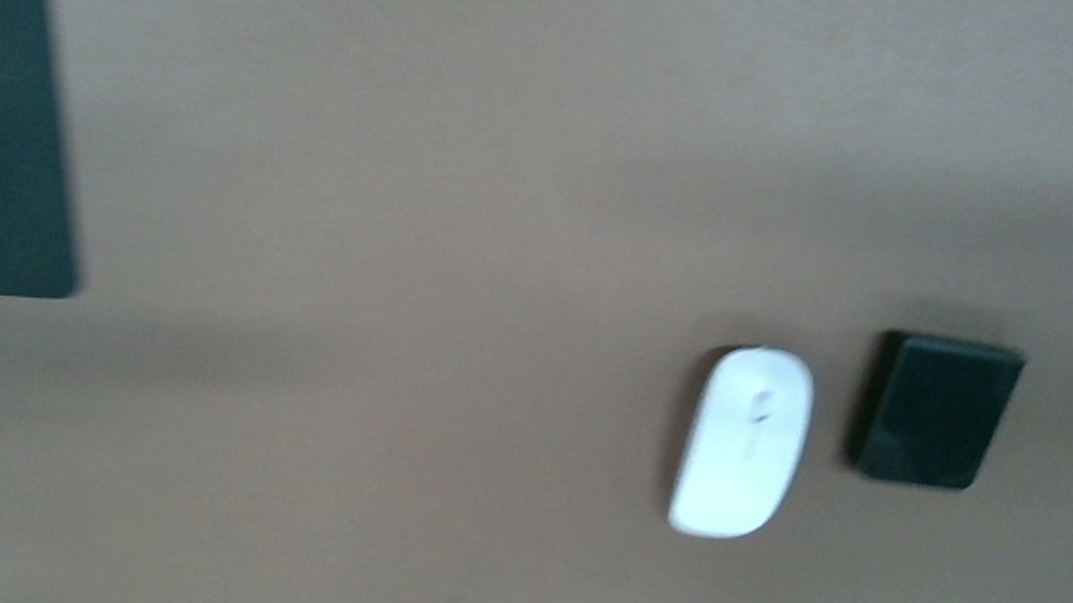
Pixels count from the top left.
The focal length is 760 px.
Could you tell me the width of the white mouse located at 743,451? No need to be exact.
6 centimeters.
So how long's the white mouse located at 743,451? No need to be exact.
11 centimeters.
